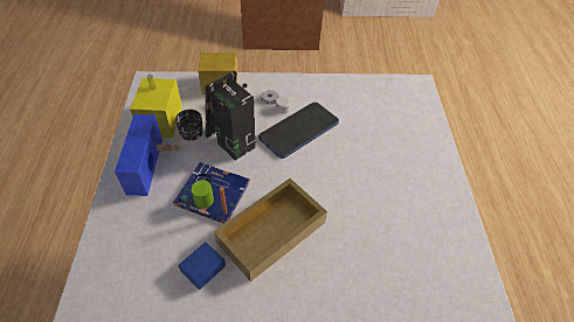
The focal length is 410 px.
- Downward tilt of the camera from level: 50 degrees
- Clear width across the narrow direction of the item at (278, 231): 71 millimetres
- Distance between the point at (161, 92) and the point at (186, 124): 78 millimetres
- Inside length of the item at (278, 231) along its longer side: 141 millimetres
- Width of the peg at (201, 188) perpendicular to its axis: 32 millimetres
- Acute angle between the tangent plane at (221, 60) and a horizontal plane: 0 degrees
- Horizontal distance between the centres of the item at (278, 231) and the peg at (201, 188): 127 millimetres
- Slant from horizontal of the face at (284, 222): 0 degrees
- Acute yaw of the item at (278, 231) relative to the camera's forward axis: 45 degrees
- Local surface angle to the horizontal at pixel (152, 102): 0 degrees
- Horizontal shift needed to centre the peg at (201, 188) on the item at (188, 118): 172 millimetres
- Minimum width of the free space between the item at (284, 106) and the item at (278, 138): 13 millimetres
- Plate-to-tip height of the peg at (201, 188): 35 millimetres
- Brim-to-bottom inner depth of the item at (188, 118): 33 millimetres
